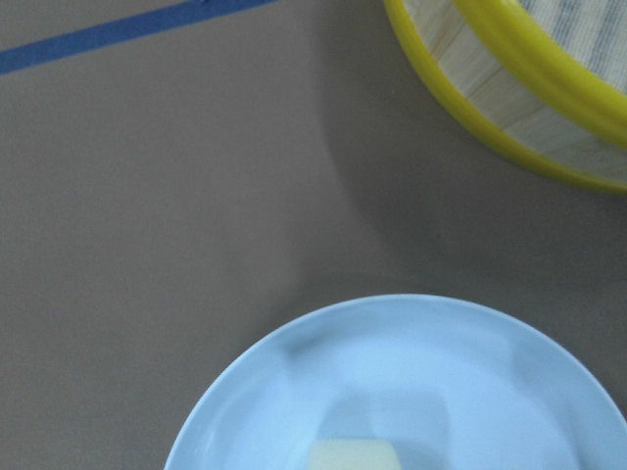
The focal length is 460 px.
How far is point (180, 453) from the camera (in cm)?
16.6
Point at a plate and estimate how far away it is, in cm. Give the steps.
Position in the image: (294, 391)
Endpoints: (214, 382), (599, 382)
Size in pixels = 599 - 214 = 385 px
Actual size ~ 13.9 cm
Depth = focal length * actual size / size in pixels = 460 * 13.9 / 385 = 16.6 cm
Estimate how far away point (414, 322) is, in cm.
17.7
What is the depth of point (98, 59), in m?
0.187
